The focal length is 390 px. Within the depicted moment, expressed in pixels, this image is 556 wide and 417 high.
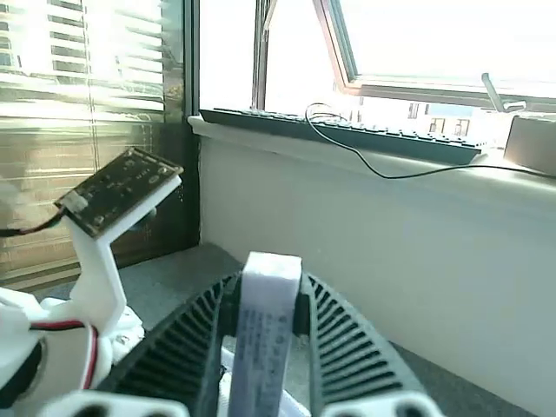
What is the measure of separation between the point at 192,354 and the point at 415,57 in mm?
902

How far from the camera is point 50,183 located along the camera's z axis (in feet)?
2.123

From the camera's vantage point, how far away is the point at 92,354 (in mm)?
153

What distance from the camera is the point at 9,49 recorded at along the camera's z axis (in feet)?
1.848

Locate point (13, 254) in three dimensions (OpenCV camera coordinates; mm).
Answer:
(-449, 75, 640)

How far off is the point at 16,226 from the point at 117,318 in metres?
0.599

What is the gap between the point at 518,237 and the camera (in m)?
0.414

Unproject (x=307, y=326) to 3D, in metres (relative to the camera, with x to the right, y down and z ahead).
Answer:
(0.006, 0.034, 0.113)

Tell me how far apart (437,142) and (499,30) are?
1.440 ft

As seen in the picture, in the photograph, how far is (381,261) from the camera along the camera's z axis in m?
0.539

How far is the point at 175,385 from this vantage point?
8.1 cm

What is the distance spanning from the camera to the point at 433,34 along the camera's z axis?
2.641 feet

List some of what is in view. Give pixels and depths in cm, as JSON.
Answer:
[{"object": "block", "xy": [268, 329], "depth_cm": 11.8}]

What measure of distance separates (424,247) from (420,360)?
0.159 meters

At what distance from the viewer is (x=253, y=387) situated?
121 mm

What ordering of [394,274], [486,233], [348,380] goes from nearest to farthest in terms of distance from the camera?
1. [348,380]
2. [486,233]
3. [394,274]

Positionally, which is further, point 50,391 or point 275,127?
point 275,127
